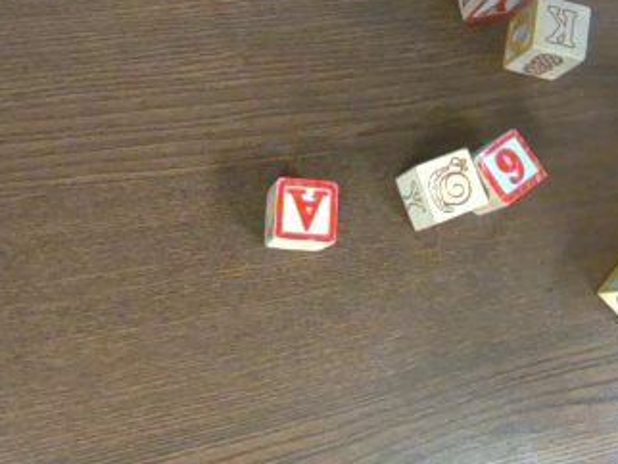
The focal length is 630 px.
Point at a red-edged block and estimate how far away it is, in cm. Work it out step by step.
Position in the image: (302, 204)
Endpoints: (300, 250), (305, 179)
Apparent size = √((305 - 300)² + (250 - 179)²) = 71 px
Real size ≈ 3.4 cm
Distance from the camera = focal length · real size / apparent size = 630 · 3.4 / 71 = 30.2 cm
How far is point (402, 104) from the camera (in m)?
0.34
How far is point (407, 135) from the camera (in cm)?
33.8
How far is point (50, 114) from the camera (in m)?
0.31
